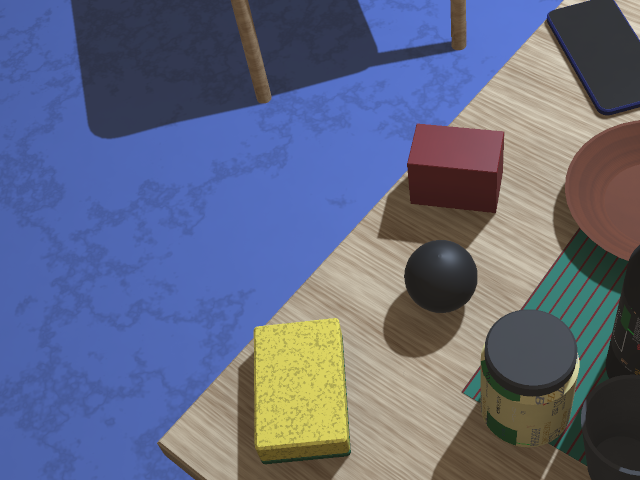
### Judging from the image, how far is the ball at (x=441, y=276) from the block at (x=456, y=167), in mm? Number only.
109

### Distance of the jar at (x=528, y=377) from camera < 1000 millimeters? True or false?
True.

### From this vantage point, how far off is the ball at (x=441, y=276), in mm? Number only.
775

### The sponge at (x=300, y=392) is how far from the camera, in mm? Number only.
760

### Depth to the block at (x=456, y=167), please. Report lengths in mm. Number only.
832

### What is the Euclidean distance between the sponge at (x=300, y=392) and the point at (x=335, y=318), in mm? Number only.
71

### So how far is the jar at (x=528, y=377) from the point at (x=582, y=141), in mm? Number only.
318

